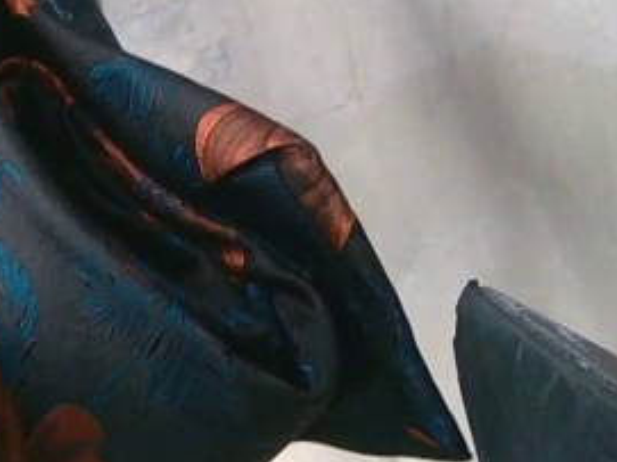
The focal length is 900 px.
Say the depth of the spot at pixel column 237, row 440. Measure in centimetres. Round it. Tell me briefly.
Measured from the camera, the spot at pixel column 237, row 440 is 13 centimetres away.
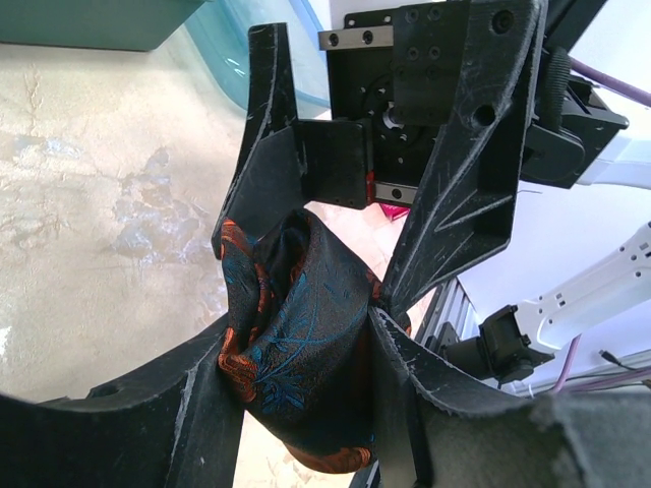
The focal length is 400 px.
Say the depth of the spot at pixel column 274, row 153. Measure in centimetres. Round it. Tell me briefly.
Measured from the camera, the spot at pixel column 274, row 153 is 21 centimetres away.
